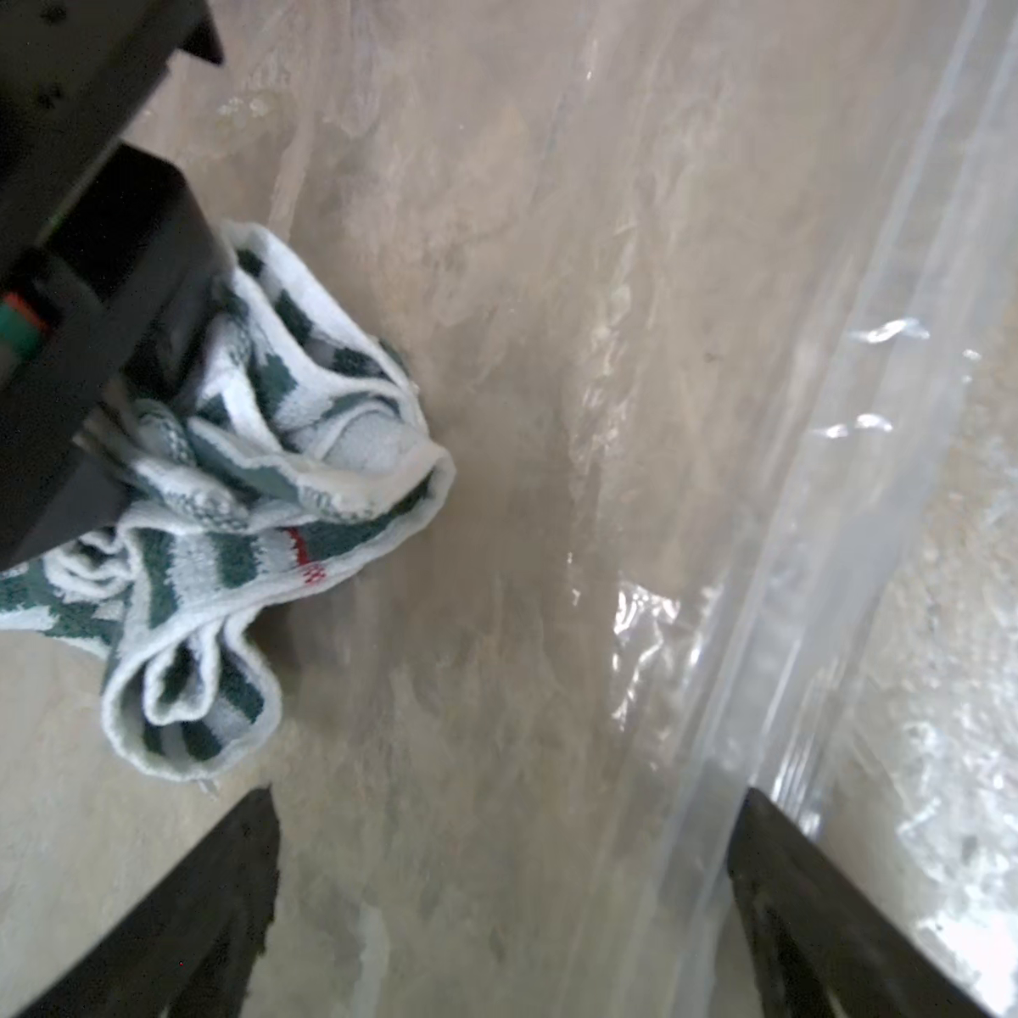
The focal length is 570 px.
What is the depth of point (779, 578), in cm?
11.5
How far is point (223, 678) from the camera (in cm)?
13.8
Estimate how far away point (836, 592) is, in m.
0.11
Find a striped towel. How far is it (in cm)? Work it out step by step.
Location: (279, 489)
Endpoints: (105, 670), (360, 329)
Size in the image = √((360 − 105)² + (670 − 329)²) = 426 px
Physical size ≈ 9.2 cm
Distance from the camera = focal length × physical size / size in the image = 570 × 9.2 / 426 = 12.3 cm
